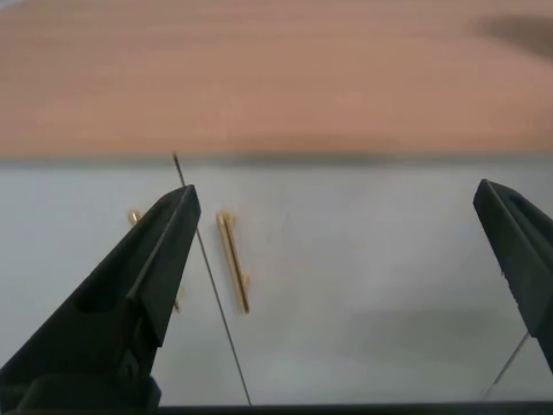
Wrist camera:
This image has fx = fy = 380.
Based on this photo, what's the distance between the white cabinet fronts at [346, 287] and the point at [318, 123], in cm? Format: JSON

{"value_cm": 20.5}

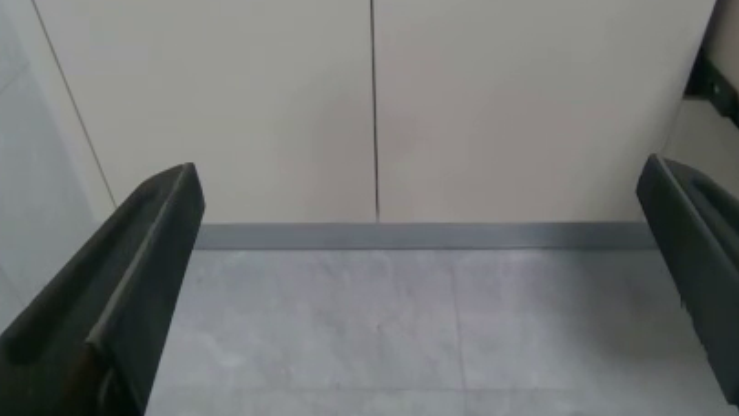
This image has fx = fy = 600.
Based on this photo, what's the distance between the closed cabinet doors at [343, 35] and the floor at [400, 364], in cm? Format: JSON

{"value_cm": 47.6}

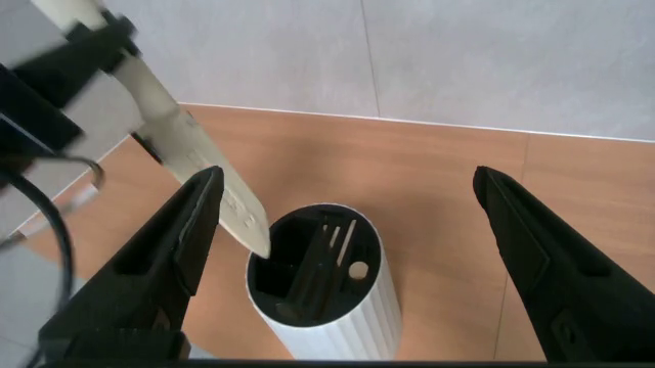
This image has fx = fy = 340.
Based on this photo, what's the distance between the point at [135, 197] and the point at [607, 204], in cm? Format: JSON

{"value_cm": 100.6}

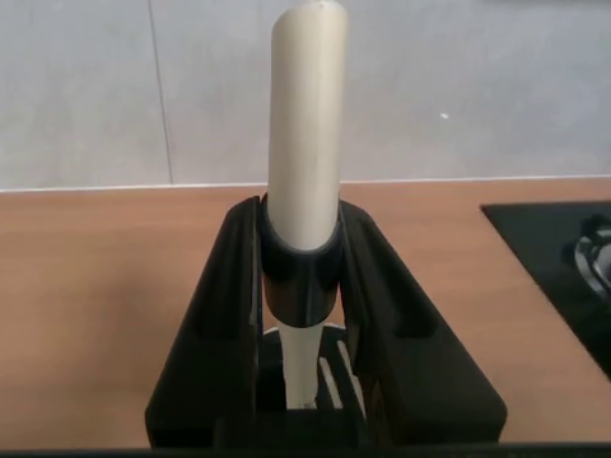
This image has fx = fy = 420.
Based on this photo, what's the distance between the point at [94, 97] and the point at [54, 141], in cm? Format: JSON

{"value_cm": 10.8}

